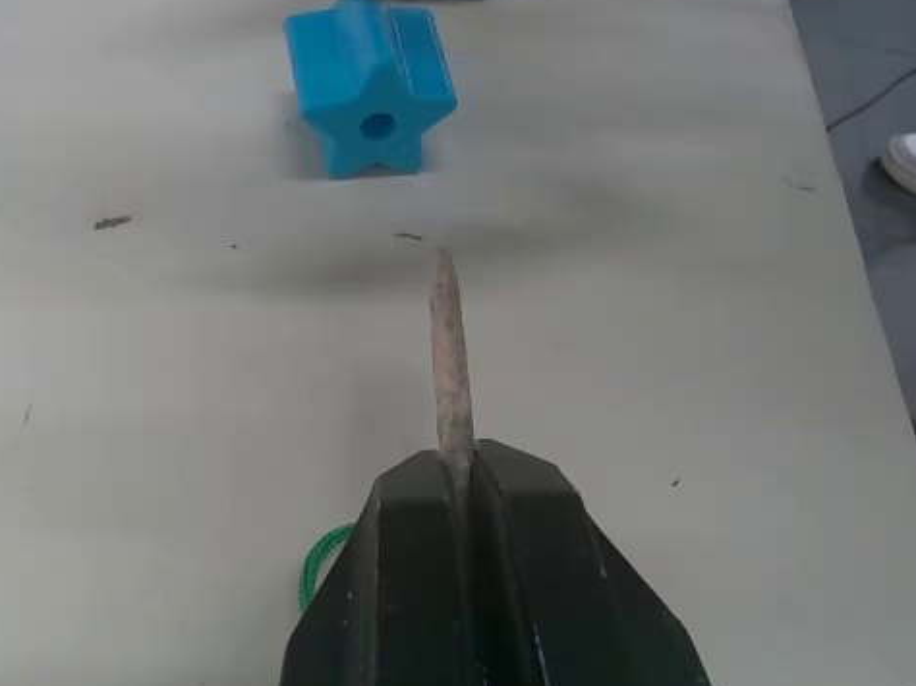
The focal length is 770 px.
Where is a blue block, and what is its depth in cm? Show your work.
Position in the image: (368, 113)
Edges: (297, 109), (448, 64)
Size in the image = sqrt((448 - 297)**2 + (109 - 64)**2) = 158 px
Real size ~ 3.1 cm
Depth = focal length * real size / size in the image = 770 * 3.1 / 158 = 15.1 cm
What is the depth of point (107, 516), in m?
0.118
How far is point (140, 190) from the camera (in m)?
0.151
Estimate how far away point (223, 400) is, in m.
0.129
